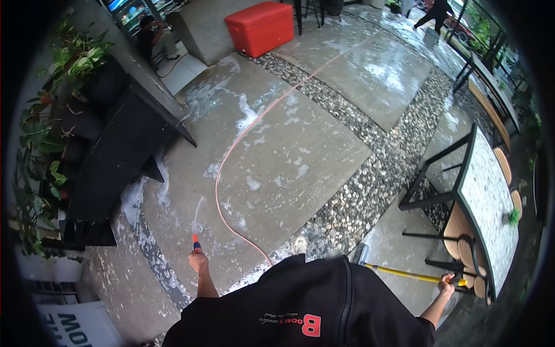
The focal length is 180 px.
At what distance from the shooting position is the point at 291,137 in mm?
1441

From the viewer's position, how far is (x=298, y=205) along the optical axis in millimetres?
1298

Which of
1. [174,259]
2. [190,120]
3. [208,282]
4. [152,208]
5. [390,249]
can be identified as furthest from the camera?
[190,120]

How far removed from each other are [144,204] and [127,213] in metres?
0.40

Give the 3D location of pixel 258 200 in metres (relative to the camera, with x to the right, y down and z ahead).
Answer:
(-0.143, 0.146, 1.358)

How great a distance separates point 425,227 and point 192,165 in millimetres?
2175

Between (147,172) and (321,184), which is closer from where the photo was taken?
(321,184)

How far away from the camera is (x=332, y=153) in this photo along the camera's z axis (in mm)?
1367

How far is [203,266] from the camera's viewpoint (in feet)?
1.55

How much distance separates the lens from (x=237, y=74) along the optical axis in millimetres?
1684

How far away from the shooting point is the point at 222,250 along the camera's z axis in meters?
1.30

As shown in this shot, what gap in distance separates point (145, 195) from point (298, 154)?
5.377 ft

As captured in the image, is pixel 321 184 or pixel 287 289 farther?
pixel 321 184

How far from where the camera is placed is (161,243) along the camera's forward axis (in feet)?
4.54

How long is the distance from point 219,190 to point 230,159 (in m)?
0.28

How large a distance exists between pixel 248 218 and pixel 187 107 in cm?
139.0

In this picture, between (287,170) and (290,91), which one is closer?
(287,170)

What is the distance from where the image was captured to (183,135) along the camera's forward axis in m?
1.47

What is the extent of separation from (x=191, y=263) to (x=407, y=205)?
1552 mm

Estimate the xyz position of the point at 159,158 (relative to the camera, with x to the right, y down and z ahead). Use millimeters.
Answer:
(-1251, -242, 1591)

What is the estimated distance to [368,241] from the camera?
116.7 centimetres

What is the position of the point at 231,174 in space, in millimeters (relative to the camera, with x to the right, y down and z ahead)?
(-373, -55, 1440)

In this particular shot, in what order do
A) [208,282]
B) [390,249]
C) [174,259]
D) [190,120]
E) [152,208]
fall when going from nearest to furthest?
[208,282]
[390,249]
[174,259]
[152,208]
[190,120]
